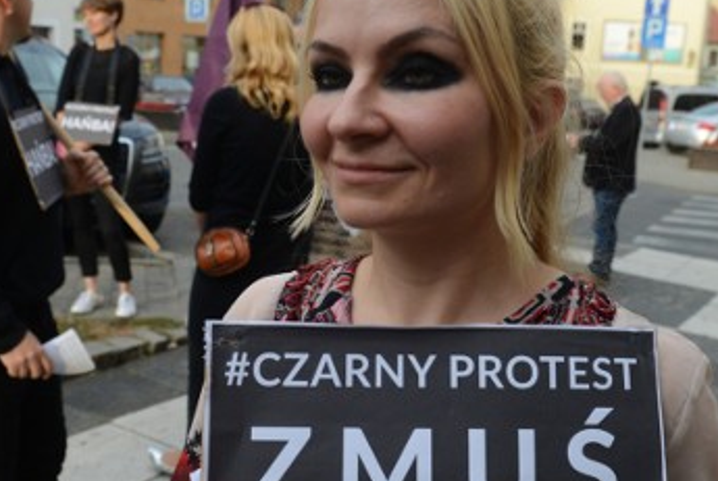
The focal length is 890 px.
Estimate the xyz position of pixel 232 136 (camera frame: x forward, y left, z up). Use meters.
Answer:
(3.60, 0.51, 0.42)

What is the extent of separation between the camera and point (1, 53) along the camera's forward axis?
2890mm

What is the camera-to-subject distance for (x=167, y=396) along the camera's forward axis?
520cm

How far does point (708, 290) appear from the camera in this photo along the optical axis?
8.96 m

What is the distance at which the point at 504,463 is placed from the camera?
1144mm

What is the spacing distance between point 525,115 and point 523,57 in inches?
3.1

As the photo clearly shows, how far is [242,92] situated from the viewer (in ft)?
11.7

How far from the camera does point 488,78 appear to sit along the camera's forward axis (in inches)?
46.3

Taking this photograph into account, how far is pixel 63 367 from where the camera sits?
2704 millimetres

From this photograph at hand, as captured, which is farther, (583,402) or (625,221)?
(625,221)

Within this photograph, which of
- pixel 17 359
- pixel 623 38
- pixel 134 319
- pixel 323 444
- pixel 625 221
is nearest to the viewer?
pixel 323 444

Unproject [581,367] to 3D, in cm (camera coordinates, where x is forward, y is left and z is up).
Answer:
(118, -30, -17)

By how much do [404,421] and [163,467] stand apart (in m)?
3.27

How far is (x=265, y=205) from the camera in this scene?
12.0ft

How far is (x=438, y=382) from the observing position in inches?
46.1

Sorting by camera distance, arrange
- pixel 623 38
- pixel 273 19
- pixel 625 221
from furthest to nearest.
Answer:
pixel 623 38 → pixel 625 221 → pixel 273 19

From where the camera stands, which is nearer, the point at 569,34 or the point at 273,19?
the point at 569,34

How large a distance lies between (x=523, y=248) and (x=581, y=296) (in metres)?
0.13

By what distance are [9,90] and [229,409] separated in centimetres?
204

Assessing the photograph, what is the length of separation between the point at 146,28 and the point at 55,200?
4319 centimetres

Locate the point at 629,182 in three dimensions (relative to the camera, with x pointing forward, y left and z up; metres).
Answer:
(9.44, -2.88, 0.62)

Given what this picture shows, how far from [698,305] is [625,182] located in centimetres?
151

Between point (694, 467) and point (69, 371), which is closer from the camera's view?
point (694, 467)
